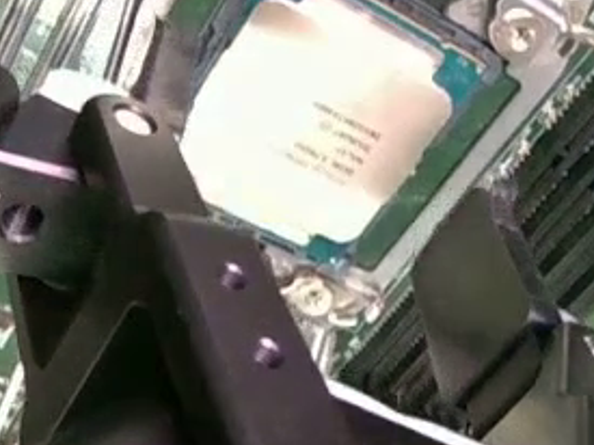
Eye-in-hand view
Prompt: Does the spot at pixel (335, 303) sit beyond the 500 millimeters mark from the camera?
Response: No.

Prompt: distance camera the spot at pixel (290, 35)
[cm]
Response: Around 15.0 centimeters.

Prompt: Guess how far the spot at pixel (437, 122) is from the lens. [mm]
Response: The depth is 163 millimeters.

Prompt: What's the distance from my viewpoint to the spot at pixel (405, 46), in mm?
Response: I'd estimate 155 millimeters.

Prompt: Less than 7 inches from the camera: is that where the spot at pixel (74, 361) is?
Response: Yes.

